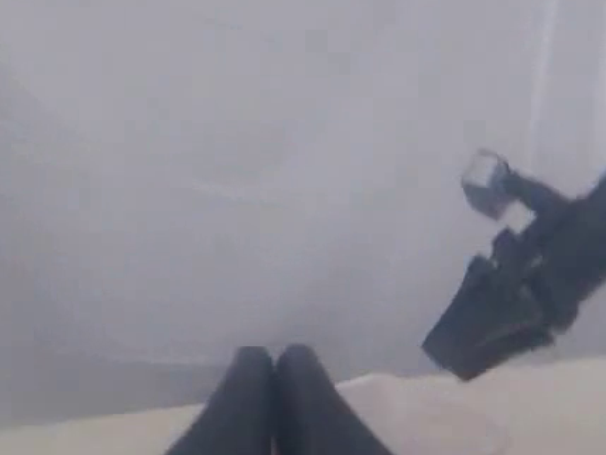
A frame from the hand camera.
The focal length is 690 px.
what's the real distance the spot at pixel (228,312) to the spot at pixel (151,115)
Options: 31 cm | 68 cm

31 cm

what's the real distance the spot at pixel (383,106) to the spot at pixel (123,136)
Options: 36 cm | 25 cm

36 cm

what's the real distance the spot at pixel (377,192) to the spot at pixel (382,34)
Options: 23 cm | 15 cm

23 cm

